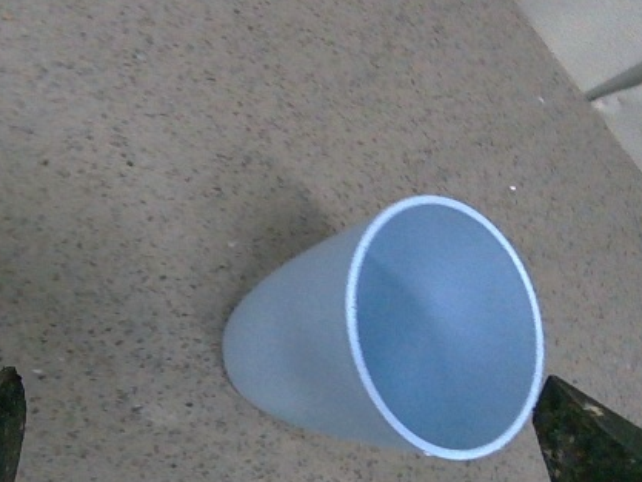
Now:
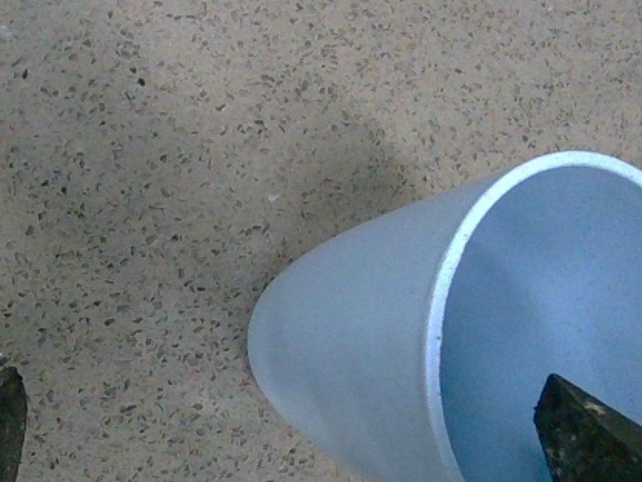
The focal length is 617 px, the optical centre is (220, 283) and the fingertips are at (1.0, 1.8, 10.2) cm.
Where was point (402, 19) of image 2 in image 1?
[315, 108]
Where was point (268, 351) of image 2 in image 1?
[242, 355]
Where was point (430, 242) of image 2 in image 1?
[339, 265]
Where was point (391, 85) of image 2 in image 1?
[312, 156]
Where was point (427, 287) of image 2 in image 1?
[342, 297]
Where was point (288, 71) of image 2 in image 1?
[236, 150]
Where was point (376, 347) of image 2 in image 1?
[319, 335]
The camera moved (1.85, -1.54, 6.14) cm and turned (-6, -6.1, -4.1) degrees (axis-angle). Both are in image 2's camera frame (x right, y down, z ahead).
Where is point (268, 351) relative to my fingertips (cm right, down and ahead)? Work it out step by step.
In image 1: (242, 355)
Lens distortion: small
Without the rotation = (242, 355) rotated by (6, 6.1, 4.1) degrees = (305, 294)
Shift in y = 294 − 351 = -57 px
Pixels from centre = 294 − 283 = 11 px
Depth = (focal length × move down − pixels from centre × move ahead) / shift = (617 × (-1.54) − 11 × 6.14) / (-57) = (-950.18 − 67.54) / (-57) = -1017.72 / (-57) = 17.9 cm
Right of the camera = (x − centre x) × depth / focal length = (268 − 220) × 17.9 / 617 = 1.4 cm
Down from the camera = (y − centre y) × depth / focal length = (351 − 283) × 17.9 / 617 = 2.0 cm
From the fingertips = (right, down, depth) − fingertips = (1.4, 2.0, 17.9) − (1.0, 1.8, 10.2) = (0.4, 0.2, 7.7) cm
Between the fingers? no
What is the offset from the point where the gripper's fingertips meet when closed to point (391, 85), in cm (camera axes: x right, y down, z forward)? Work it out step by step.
In image 1: (312, 156)
Lens distortion: small
Without the rotation = (312, 156) rotated by (6, 6.1, 4.1) degrees = (396, 93)
Shift in y = 93 − 85 = 8 px, too small to triangulate
Estimated depth ≈ 22.6 cm
Right of the camera = (x − centre x) × depth / focal length = (391 − 220) × 22.6 / 617 = 6.3 cm
Down from the camera = (y − centre y) × depth / focal length = (85 − 283) × 22.6 / 617 = -7.3 cm
From the fingertips = (right, down, depth) − fingertips = (6.3, -7.3, 22.6) − (1.0, 1.8, 10.2) = (5.3, -9.1, 12.4) cm
Between the fingers? no
